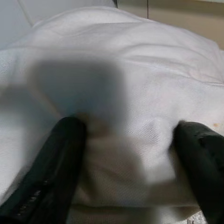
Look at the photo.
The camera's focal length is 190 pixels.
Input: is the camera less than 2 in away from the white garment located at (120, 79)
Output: No.
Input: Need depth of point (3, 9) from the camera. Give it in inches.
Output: Around 7.3 in.
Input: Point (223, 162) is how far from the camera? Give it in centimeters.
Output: Around 6.5 cm.
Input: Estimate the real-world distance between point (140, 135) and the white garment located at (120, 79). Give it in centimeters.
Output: Around 2.8 cm.
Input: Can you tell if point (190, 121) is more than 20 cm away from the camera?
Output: No.
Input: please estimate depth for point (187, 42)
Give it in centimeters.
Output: Around 14.1 cm.
